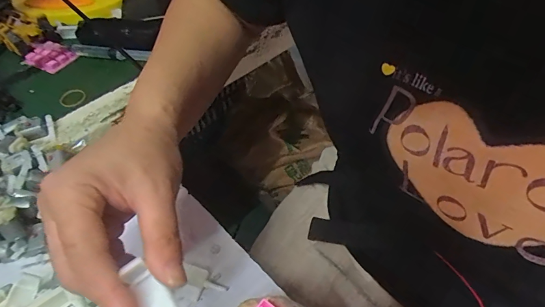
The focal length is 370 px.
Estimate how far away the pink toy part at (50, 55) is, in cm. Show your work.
Edge pixels: (33, 44), (74, 60)
Actual size: about 6.0 cm
Size in pixels = sqrt((74 - 33)^2 + (60 - 44)^2) = 44 px
Depth = focal length * actual size / size in pixels = 370 * 6.0 / 44 = 50.5 cm
